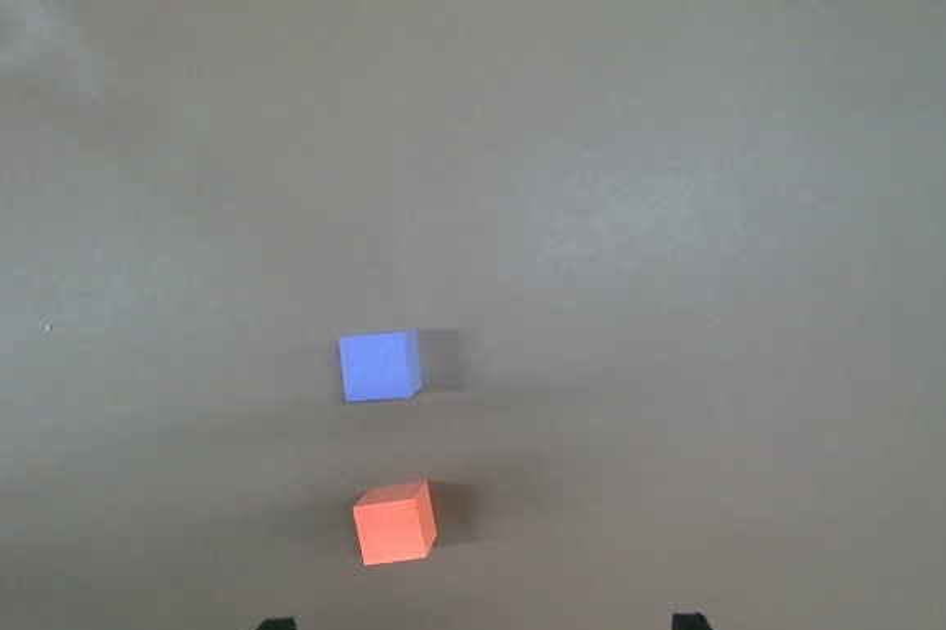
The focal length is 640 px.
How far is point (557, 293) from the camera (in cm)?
62.3
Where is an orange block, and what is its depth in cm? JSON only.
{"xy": [395, 514], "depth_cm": 60.3}
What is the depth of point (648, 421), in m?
0.642
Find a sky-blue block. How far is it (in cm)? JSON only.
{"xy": [380, 360], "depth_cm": 57.9}
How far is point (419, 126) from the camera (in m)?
0.600
